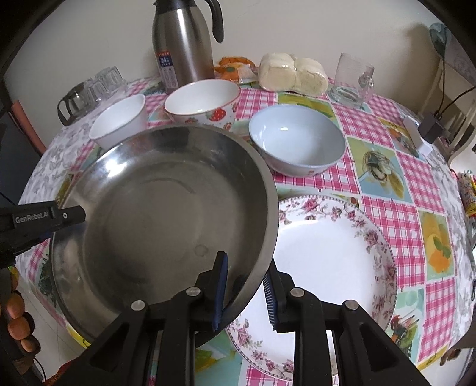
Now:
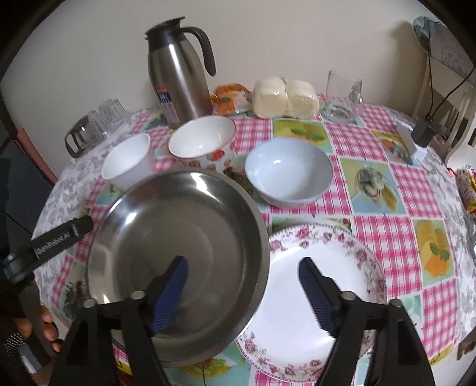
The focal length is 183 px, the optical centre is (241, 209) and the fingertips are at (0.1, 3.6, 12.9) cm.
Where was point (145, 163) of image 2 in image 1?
[137, 123]
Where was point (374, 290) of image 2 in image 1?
[383, 278]
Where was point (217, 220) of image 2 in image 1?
[212, 181]
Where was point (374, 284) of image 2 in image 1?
[383, 270]
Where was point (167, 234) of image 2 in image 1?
[152, 194]
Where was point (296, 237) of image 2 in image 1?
[303, 210]
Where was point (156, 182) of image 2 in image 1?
[145, 138]
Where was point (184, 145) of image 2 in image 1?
[181, 104]
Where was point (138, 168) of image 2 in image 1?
[128, 127]
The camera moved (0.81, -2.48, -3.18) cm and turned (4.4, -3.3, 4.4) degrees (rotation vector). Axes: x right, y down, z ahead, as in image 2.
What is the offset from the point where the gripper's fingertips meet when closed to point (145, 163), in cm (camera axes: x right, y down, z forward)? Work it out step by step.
Same point in image 1: (137, 123)
Lens distortion: too large to triangulate
Depth by eye ≈ 27.1 cm
Right of the camera ≈ -16.1 cm
Down from the camera ≈ -7.8 cm
From the fingertips = (right, down, depth) − fingertips = (-16.1, -7.8, 27.1) − (0.1, 3.6, 12.9) = (-16.2, -11.4, 14.2) cm
Would closing now pinch that exact spot? no
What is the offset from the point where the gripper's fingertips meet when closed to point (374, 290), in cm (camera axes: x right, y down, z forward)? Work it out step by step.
Same point in image 1: (383, 278)
Lens distortion: too large to triangulate
Depth by eye ≈ 15.6 cm
Right of the camera ≈ 15.5 cm
Down from the camera ≈ 9.5 cm
From the fingertips = (right, down, depth) − fingertips = (15.5, 9.5, 15.6) − (0.1, 3.6, 12.9) = (15.4, 5.9, 2.7) cm
Would closing now pinch that exact spot? no
